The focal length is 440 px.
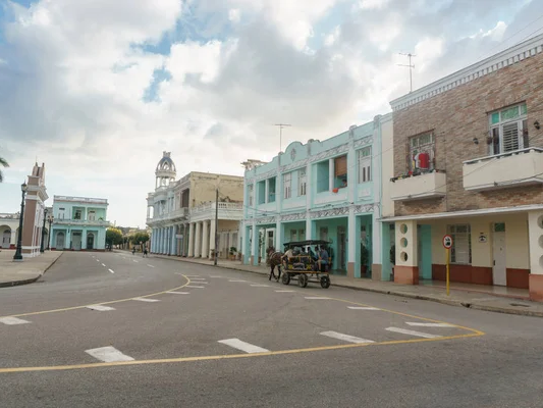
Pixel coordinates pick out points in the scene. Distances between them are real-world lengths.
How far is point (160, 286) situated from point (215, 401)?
1312cm

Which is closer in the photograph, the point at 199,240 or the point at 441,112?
the point at 441,112

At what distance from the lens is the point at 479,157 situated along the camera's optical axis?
17477mm

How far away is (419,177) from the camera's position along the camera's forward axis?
19.9 m

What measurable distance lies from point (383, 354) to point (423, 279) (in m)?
17.4

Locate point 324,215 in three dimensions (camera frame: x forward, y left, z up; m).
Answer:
(27.59, -3.33, -0.74)

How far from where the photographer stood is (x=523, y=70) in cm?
1637

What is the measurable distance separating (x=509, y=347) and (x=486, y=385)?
2.76 m

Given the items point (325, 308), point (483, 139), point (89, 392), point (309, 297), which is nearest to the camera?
point (89, 392)

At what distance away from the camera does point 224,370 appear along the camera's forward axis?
552cm

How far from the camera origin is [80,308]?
10320mm

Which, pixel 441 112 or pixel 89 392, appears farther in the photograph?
pixel 441 112

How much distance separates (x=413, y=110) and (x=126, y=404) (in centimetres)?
2025

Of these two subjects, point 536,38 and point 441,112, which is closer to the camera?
point 536,38

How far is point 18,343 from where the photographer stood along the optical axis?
6547 mm

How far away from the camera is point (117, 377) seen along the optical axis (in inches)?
198

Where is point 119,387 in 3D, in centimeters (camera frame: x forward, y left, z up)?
(472, 165, -199)

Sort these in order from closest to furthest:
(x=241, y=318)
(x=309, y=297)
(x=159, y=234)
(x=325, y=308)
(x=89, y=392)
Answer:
(x=89, y=392)
(x=241, y=318)
(x=325, y=308)
(x=309, y=297)
(x=159, y=234)

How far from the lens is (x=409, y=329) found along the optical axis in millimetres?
9059

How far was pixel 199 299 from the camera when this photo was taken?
1287cm

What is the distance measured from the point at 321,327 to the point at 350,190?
17049 millimetres

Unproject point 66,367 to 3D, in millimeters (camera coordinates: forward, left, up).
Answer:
(5335, 2519, -2012)

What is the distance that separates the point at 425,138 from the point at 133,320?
54.8 ft
